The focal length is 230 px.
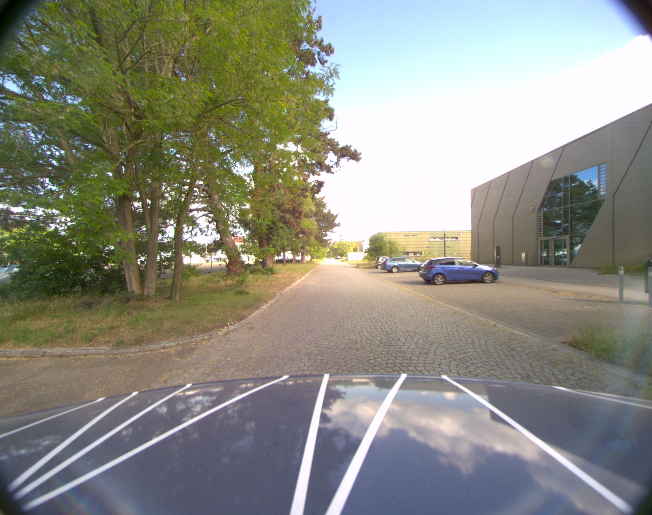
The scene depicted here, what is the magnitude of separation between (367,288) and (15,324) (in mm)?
11270

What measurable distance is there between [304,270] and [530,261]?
21472mm

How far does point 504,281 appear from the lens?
12.9m

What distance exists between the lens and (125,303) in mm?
6277

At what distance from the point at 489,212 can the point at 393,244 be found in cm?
4226

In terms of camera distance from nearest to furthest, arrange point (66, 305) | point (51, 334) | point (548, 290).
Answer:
point (51, 334)
point (66, 305)
point (548, 290)

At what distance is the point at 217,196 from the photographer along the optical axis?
3845 millimetres

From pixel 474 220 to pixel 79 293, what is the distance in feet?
119

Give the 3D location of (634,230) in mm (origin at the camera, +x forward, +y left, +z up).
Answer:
(14212, -19088, 1843)

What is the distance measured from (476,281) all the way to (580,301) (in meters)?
4.39

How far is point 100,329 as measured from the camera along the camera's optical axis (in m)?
4.88

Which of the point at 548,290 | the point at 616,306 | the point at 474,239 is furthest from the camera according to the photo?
the point at 474,239

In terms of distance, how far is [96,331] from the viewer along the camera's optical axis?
4.74 meters

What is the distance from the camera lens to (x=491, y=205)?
26951 mm

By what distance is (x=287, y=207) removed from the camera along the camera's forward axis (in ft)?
38.9

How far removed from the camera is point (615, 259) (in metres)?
15.2

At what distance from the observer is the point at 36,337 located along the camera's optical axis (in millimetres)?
4498

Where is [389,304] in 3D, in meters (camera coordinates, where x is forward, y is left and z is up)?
(7.93, -2.16, -1.54)

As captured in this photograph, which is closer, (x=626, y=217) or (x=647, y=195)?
(x=647, y=195)

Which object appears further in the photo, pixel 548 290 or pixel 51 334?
pixel 548 290

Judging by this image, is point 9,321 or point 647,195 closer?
point 9,321

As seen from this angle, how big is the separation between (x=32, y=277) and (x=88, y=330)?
395 centimetres

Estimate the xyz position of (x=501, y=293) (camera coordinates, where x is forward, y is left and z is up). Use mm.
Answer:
(9839, -7479, -1437)
